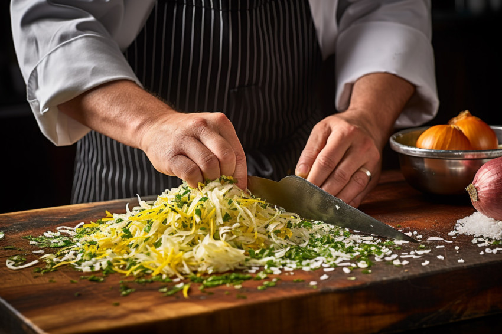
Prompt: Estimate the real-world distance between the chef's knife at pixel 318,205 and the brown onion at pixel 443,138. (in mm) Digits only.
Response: 167

